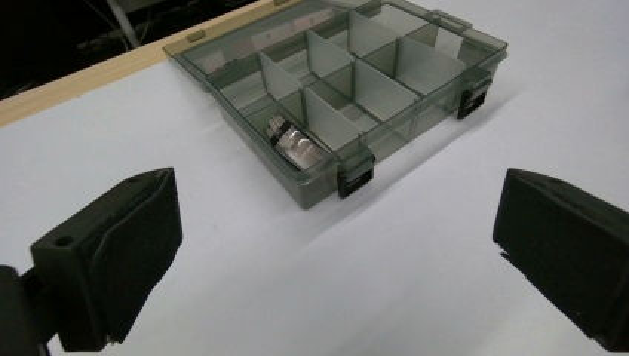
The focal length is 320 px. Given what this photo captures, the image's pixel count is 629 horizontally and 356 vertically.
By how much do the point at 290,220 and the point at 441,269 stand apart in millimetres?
94

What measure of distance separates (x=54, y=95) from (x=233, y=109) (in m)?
0.272

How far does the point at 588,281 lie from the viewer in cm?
6.7

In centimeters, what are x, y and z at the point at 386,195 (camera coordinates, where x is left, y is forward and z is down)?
(-4.8, 21.4, 1.1)

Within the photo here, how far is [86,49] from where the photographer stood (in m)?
1.552

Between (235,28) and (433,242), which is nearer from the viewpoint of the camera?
(433,242)

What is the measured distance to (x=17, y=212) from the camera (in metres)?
0.232

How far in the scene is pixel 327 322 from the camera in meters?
0.167

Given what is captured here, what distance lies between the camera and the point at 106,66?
0.388 metres

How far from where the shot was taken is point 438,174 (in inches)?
8.69

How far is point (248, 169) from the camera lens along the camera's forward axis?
0.239 meters

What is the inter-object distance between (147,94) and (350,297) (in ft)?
0.887

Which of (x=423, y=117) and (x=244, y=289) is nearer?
(x=244, y=289)

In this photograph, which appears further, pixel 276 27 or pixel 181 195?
pixel 276 27

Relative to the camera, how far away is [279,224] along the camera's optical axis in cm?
20.7

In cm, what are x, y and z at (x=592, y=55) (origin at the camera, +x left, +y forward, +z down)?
(-25.1, 28.8, -11.1)

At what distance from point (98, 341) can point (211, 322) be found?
0.396ft

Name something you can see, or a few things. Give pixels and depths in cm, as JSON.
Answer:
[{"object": "box", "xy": [349, 82], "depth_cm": 25.2}]
